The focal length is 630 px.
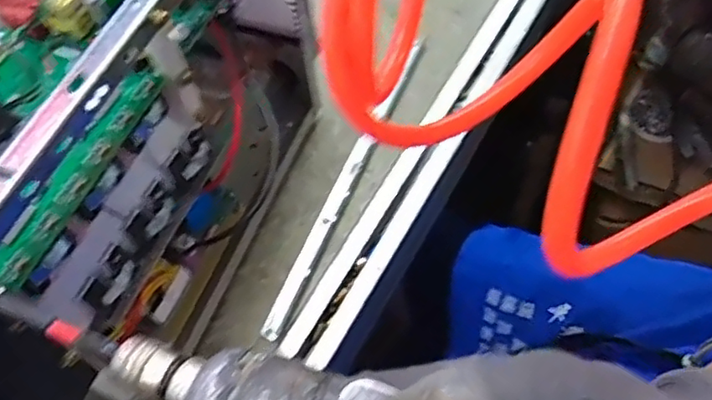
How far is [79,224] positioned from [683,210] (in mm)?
275

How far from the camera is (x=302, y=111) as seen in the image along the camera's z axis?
21.07 inches

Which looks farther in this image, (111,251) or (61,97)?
(111,251)

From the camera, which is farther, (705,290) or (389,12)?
(389,12)

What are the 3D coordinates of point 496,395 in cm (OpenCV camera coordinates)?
(3.6, 5.0, 16.0)

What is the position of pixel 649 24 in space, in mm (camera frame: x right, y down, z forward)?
(474, -283, 1012)

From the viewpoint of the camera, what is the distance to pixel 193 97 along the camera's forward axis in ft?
1.240

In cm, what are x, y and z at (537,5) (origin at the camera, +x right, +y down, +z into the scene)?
(18.5, -19.9, 64.0)

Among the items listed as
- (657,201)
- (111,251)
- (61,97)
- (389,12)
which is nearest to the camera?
(61,97)

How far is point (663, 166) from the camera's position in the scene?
967 millimetres

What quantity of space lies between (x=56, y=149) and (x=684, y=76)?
95.2 centimetres

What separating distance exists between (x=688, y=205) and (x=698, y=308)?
0.330m

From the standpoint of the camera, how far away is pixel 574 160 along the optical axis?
15.5 cm

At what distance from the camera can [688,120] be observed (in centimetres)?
93.9

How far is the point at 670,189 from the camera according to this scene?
957 millimetres

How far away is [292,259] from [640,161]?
0.704m

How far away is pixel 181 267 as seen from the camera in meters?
0.445

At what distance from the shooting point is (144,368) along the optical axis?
214mm

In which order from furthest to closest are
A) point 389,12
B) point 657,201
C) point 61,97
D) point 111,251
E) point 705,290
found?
point 657,201 → point 389,12 → point 705,290 → point 111,251 → point 61,97

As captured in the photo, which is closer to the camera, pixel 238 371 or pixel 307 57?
pixel 238 371

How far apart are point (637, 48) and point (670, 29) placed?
70 millimetres

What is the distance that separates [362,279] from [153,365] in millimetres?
280

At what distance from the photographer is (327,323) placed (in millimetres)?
473
